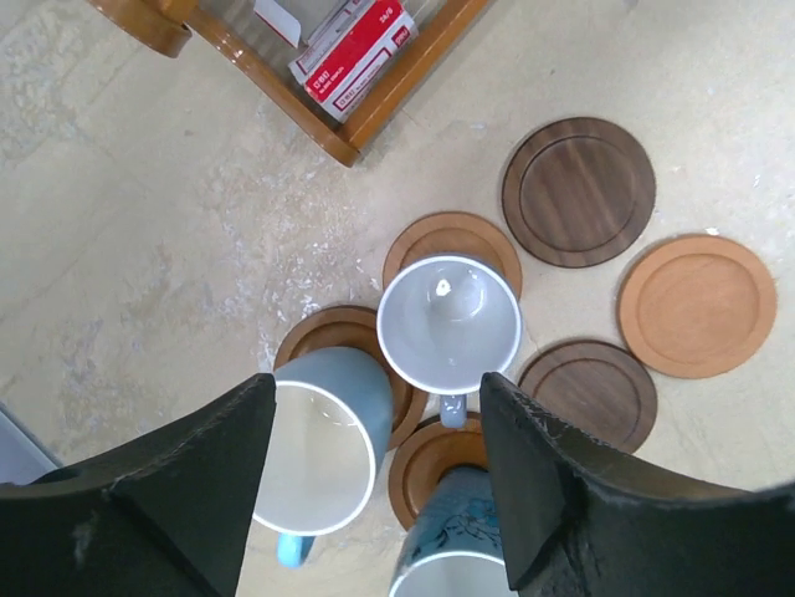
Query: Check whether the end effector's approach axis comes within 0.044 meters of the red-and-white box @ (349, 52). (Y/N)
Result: Y.
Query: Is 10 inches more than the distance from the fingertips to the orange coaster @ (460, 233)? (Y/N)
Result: Y.
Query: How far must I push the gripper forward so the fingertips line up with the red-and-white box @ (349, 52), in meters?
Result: 0.199 meters.
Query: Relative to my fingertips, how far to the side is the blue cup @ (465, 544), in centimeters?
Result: Right: 3.8 centimeters.
